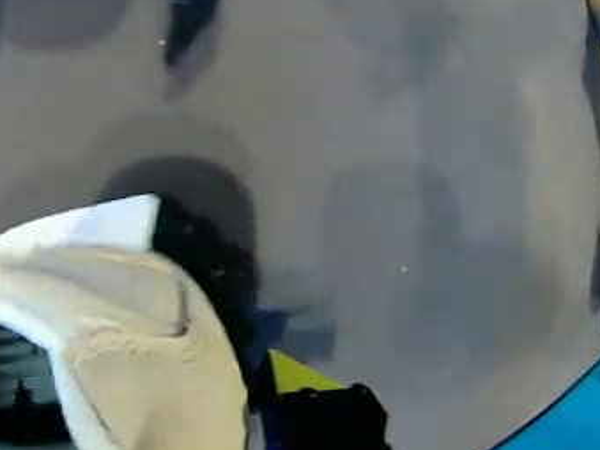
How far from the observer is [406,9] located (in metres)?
0.177

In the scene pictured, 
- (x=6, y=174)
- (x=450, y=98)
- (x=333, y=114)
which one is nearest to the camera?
(x=6, y=174)

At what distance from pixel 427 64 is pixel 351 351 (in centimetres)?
15.4

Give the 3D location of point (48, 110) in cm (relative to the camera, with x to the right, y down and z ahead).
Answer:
(-10.3, -4.8, 12.4)

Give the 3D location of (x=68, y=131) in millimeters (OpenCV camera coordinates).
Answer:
(-94, -38, 128)

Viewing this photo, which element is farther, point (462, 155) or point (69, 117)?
point (462, 155)

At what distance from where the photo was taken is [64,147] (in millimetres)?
128

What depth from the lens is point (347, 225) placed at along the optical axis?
171 mm

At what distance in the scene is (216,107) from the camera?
0.148 m

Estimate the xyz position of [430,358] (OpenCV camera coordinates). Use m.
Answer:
(0.077, 0.075, 0.195)

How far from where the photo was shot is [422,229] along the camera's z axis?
0.185 m

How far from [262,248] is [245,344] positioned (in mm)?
44

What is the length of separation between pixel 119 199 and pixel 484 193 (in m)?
0.192

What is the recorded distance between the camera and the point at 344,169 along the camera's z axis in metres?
0.168

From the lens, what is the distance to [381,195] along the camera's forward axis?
6.92 inches

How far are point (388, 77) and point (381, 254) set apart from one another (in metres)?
0.087

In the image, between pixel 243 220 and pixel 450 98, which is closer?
pixel 243 220

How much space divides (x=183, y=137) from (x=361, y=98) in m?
0.085

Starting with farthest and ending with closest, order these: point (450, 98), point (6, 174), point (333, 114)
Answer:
1. point (450, 98)
2. point (333, 114)
3. point (6, 174)

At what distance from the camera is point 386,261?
17.9cm

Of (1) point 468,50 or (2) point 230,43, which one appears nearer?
(2) point 230,43

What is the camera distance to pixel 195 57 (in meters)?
0.143

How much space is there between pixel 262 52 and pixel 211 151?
0.168ft
